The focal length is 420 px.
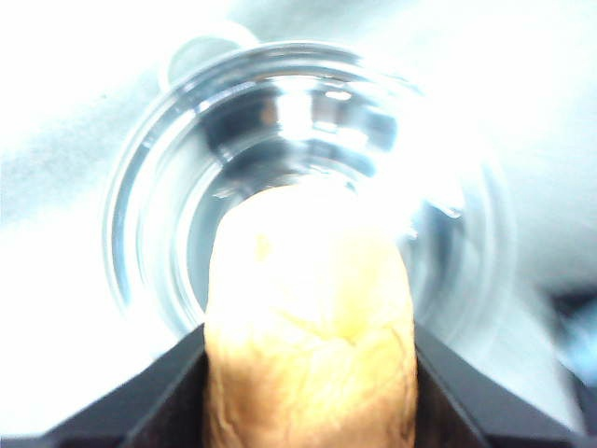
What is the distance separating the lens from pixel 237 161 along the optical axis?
333 millimetres

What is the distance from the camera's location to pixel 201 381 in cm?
9.2

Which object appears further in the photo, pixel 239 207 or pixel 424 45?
pixel 424 45

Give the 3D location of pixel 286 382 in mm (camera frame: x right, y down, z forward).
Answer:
(-4, 30, 79)

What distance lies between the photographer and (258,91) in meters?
0.298

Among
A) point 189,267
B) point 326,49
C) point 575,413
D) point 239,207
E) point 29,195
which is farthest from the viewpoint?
point 29,195

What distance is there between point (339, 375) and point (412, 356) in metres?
0.022

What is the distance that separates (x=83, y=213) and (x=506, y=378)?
1.335 ft

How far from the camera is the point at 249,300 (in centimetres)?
8.6

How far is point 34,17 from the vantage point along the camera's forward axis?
426 mm

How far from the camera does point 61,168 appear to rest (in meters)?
0.396

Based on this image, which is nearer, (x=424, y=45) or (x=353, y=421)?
(x=353, y=421)

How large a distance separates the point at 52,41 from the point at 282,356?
469 millimetres

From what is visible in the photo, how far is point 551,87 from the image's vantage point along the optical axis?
42.8 cm

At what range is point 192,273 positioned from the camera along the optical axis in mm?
316

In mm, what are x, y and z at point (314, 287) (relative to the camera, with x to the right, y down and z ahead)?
(2, 13, 85)

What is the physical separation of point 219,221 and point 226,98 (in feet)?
0.319

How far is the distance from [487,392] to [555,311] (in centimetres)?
36.0

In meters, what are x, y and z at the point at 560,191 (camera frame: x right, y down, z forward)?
(0.242, -0.030, 0.405)

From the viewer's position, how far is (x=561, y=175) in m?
0.409

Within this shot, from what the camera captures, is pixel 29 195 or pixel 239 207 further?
pixel 29 195

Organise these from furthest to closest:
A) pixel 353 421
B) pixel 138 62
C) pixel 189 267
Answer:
pixel 138 62, pixel 189 267, pixel 353 421
